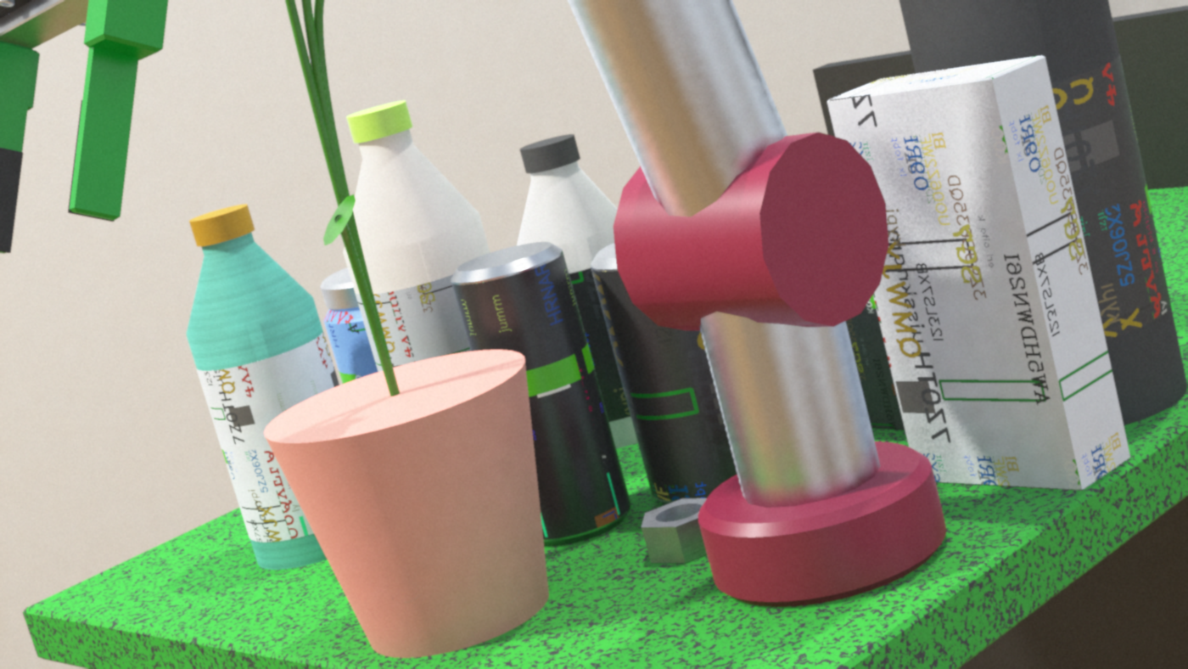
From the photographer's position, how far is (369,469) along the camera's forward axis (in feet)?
2.557

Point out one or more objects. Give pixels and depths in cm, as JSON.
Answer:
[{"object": "bottle", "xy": [256, 374], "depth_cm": 96.4}, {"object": "can", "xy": [560, 383], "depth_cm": 88.9}]

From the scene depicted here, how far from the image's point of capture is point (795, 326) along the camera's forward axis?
74.9 cm

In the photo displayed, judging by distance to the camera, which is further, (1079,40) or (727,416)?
(1079,40)

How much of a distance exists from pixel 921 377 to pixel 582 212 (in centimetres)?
25.0

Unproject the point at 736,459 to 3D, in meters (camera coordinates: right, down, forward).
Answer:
(0.057, 0.050, 0.778)

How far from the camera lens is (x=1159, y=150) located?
130.9 cm

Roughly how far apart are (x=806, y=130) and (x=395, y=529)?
3.755m

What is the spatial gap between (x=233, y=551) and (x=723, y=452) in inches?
11.69

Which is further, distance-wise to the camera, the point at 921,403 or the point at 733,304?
the point at 921,403

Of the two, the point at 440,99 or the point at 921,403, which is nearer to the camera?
the point at 921,403

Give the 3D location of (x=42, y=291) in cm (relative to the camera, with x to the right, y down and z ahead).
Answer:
(-100.5, -7.8, 358.3)

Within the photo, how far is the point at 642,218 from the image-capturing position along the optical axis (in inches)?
30.00

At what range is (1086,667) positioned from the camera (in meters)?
1.501

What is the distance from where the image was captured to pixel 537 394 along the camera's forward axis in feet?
2.912

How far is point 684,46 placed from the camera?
713 millimetres

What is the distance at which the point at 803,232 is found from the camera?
730 millimetres

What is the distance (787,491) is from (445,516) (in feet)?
0.452
